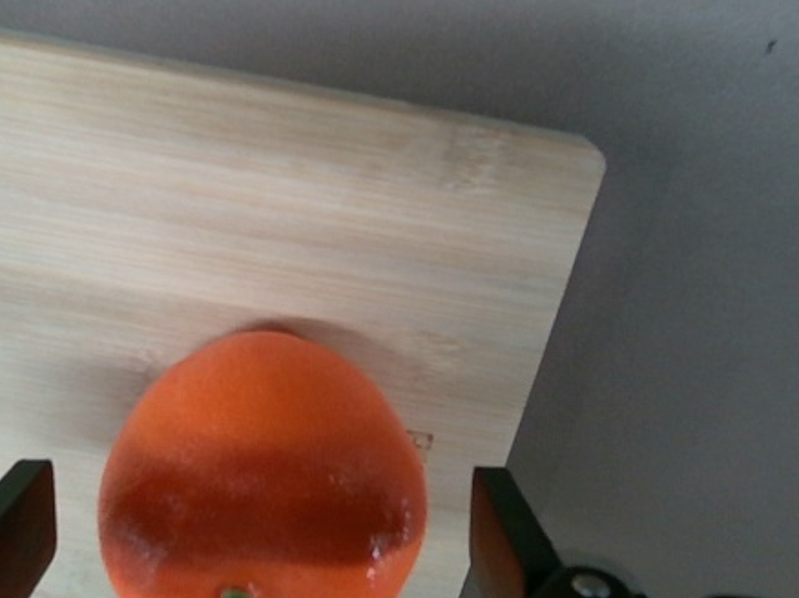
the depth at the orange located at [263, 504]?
14.1 cm
